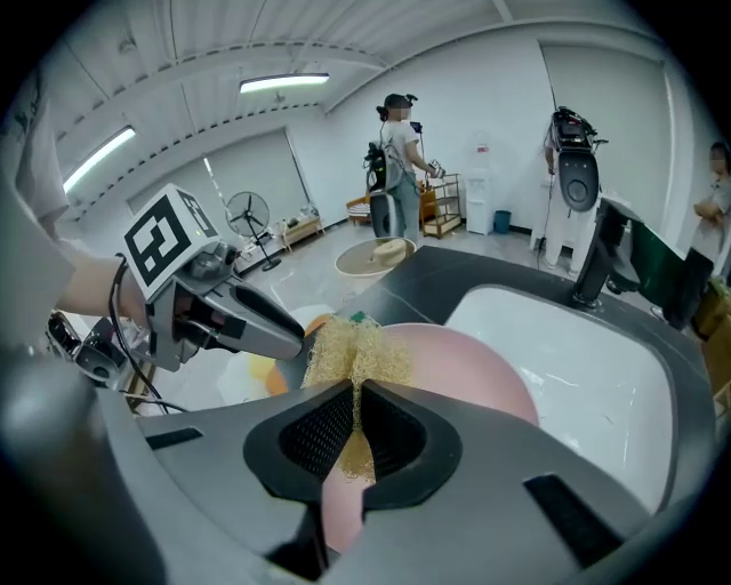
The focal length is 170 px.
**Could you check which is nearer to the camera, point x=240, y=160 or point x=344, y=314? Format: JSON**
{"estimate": "point x=344, y=314"}

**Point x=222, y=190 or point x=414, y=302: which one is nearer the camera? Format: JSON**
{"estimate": "point x=414, y=302"}

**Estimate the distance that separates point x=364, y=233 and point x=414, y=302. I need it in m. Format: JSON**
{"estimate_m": 2.91}

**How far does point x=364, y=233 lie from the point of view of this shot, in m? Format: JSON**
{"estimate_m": 3.00}

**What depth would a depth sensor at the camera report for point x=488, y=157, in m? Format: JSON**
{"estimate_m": 1.44}

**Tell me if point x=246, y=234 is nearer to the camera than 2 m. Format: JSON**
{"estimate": false}

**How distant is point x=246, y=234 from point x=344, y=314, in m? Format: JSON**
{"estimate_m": 3.07}

